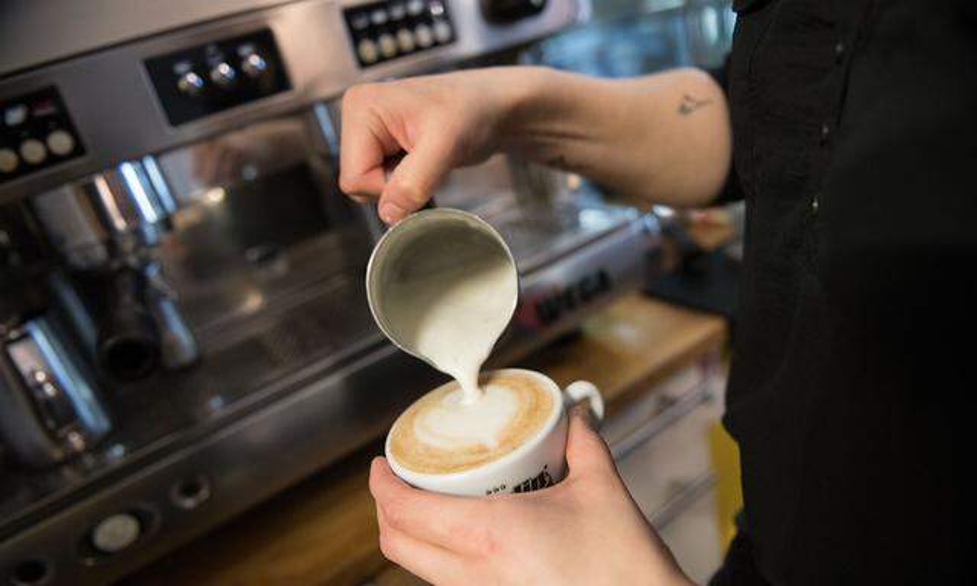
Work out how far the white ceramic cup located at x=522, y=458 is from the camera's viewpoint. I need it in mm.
417

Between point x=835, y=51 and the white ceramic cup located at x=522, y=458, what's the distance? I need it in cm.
25

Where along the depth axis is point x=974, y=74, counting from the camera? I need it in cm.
35

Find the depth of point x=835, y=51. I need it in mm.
393

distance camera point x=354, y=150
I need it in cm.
48

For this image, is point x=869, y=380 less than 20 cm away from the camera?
No

